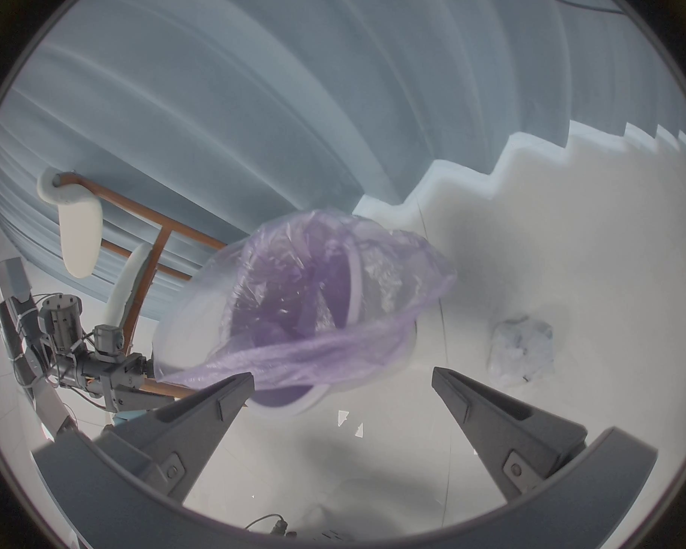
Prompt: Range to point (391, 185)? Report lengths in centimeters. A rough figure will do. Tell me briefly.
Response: The estimated depth of point (391, 185) from the camera is 37 cm.

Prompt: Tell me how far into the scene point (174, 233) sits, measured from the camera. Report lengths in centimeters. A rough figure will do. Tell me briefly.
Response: The distance from the camera to point (174, 233) is 42 cm.

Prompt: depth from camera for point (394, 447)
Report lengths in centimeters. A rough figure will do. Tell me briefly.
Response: Looking through the camera, point (394, 447) is about 25 cm away.

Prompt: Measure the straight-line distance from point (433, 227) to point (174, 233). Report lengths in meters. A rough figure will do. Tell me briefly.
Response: The straight-line distance between point (433, 227) and point (174, 233) is 0.64 m.

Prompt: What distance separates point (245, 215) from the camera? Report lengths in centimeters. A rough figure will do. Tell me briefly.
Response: Point (245, 215) appears at a camera distance of 49 cm.

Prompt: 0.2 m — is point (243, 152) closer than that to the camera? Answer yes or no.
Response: No.

